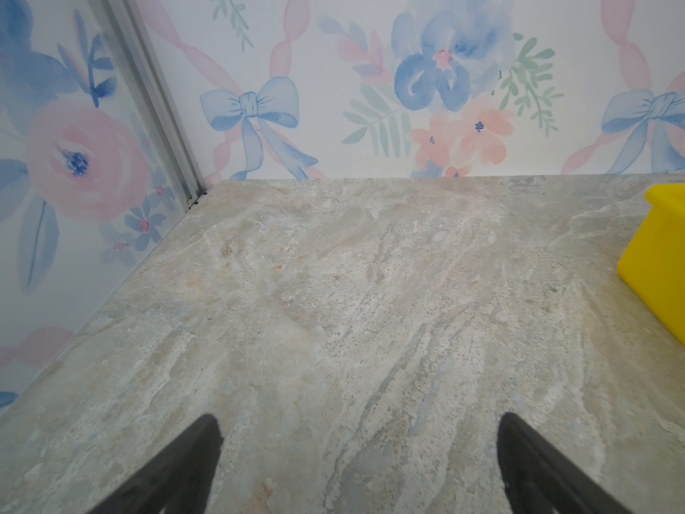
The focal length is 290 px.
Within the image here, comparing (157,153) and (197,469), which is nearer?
(197,469)

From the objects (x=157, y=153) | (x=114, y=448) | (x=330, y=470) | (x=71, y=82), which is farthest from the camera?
(x=157, y=153)

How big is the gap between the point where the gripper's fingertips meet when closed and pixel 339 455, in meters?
0.096

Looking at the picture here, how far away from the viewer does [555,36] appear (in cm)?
35.1

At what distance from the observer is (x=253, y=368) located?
22.0 cm

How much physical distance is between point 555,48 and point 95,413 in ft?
1.920

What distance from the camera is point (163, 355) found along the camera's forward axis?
9.31 inches

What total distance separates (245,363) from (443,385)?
14.7cm

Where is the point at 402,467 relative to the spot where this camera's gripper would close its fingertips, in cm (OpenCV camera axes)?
(3.0, 6.1, 6.8)

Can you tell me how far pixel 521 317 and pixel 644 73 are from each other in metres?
0.394

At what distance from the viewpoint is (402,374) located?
204mm

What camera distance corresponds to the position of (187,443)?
0.080 meters

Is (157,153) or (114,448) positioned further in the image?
(157,153)

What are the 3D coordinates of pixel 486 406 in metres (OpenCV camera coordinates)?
(0.095, 0.092, 0.181)

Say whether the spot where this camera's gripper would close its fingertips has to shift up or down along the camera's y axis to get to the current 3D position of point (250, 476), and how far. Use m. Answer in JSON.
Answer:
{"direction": "down", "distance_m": 0.065}

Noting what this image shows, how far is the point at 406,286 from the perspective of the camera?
268mm

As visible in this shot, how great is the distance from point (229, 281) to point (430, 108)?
1.135 feet

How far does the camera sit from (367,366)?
21.1 centimetres

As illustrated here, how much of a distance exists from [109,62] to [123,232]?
188 mm

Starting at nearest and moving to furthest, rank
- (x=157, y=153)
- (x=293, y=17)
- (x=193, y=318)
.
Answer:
(x=193, y=318)
(x=293, y=17)
(x=157, y=153)

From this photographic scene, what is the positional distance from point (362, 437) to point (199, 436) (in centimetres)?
12.1

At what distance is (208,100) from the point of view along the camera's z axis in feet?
1.418

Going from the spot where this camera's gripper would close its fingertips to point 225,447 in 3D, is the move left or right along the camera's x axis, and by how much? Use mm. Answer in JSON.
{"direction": "left", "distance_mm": 76}

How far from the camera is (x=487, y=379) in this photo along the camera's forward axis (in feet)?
0.637

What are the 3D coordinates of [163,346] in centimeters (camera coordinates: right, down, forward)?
(-14.5, 6.8, 24.3)

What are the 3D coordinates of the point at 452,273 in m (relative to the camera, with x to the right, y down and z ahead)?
(0.109, 0.015, 0.275)

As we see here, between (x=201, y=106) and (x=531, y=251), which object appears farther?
(x=201, y=106)
